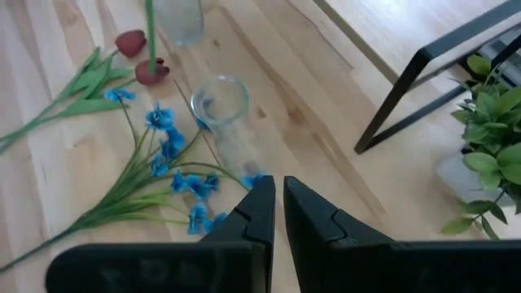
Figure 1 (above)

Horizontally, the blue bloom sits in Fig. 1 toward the left.
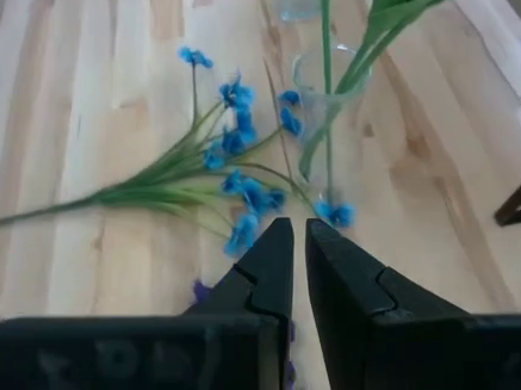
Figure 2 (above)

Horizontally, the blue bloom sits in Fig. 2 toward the right.
